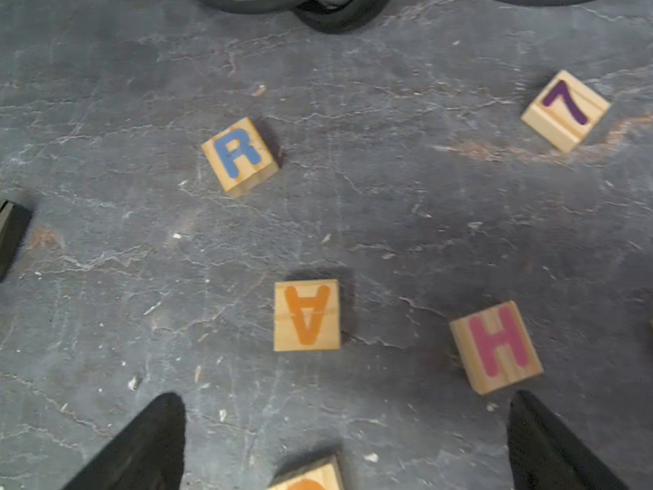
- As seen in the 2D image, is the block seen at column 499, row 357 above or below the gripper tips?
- Above.
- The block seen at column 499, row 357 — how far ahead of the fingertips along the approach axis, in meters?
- Approx. 0.069 m.
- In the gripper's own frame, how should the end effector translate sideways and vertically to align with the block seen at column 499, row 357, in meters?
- 0.067 m right and 0.053 m down.
